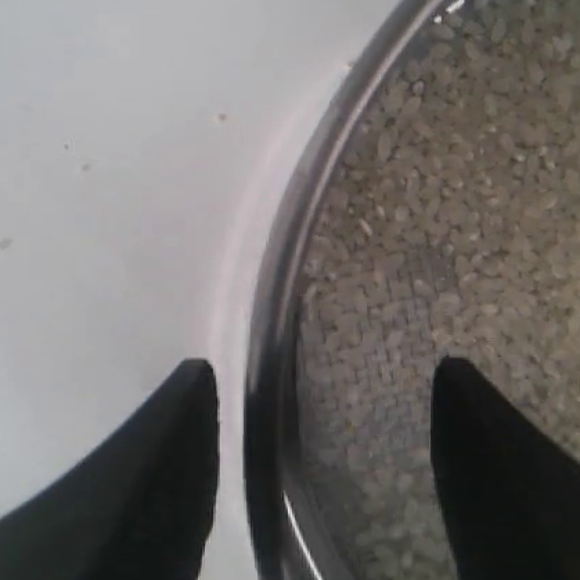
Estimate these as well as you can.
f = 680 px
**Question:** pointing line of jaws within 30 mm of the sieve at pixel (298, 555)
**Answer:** nope

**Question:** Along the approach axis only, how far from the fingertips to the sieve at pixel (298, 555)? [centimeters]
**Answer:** 0.9

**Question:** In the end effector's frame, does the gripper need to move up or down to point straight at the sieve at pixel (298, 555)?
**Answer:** down

